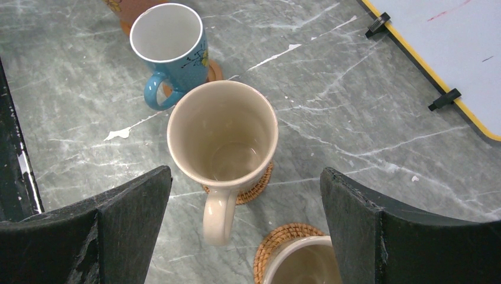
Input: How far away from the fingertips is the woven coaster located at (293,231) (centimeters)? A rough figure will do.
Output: 20 centimetres
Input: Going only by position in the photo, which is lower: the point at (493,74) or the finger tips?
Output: the finger tips
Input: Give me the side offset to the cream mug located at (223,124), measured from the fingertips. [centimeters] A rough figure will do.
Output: left by 3 centimetres
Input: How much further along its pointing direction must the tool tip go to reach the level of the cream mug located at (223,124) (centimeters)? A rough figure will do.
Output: 11 centimetres
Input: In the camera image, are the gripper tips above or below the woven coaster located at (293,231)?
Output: above
